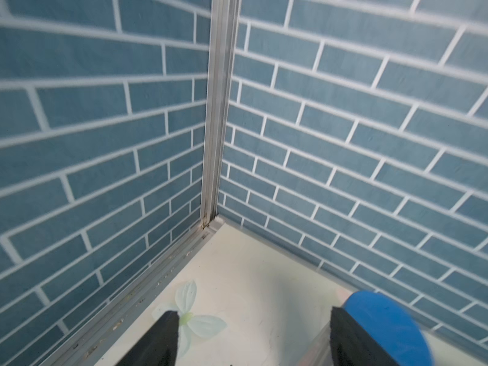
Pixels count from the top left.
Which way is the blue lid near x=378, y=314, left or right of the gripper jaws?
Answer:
Right
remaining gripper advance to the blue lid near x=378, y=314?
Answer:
5.1 centimeters
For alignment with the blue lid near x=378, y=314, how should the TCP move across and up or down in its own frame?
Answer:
Right by 10.8 centimeters; down by 7.5 centimeters
